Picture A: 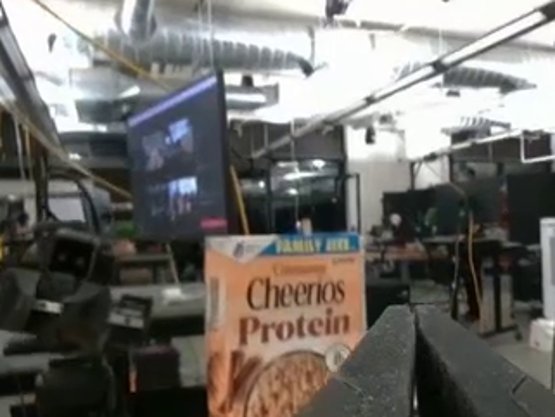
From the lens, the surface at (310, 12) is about 4.66 m away.
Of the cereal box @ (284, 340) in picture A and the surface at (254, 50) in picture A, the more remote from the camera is the surface at (254, 50) in picture A.
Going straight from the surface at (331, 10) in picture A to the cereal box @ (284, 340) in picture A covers 4.04 m.
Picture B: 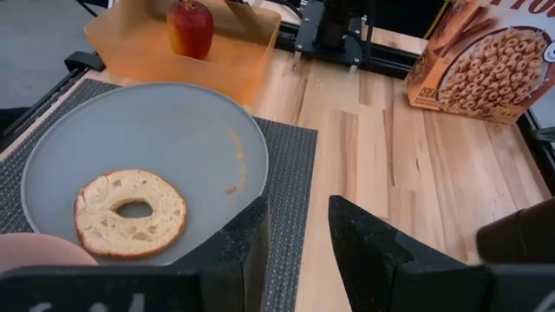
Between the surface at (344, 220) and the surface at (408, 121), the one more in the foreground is the surface at (344, 220).
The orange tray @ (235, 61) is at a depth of 0.49 m.
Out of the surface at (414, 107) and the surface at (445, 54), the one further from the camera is the surface at (414, 107).
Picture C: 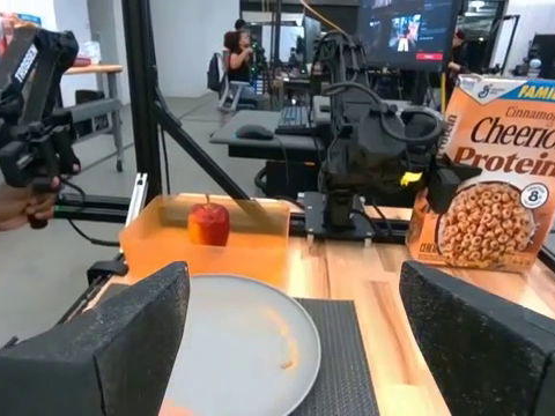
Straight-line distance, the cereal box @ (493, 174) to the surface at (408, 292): 0.58 m.
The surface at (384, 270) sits 0.63 m from the camera.
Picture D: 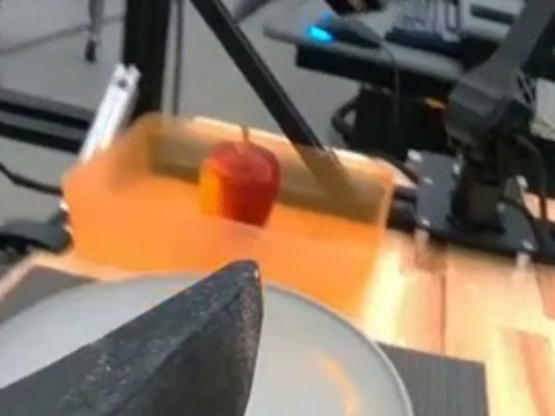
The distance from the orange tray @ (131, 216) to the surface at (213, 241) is 0.07 m.
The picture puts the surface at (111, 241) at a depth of 0.56 m.
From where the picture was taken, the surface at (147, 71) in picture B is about 0.42 m away.
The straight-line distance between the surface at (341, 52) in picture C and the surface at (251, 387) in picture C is 0.54 m.
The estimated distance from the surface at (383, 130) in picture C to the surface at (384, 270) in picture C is 0.25 m.
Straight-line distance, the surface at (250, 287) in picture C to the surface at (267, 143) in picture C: 0.69 m.
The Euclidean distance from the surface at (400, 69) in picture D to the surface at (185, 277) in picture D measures 0.68 m.
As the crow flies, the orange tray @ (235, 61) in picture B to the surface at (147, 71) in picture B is 0.15 m.
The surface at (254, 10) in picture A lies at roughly 4.65 m from the camera.
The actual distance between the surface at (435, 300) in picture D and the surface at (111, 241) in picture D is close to 0.28 m.
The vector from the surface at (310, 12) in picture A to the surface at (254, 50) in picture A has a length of 0.55 m.
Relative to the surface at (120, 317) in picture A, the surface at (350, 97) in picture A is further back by 4.57 m.
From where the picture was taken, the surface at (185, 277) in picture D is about 0.54 m away.
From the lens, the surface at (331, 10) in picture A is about 4.37 m away.
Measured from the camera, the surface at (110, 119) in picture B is 0.37 m away.
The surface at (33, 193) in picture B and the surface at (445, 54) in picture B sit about 0.55 m from each other.
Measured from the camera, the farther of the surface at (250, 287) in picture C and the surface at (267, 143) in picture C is the surface at (267, 143) in picture C.
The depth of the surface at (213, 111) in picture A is 1.21 m.
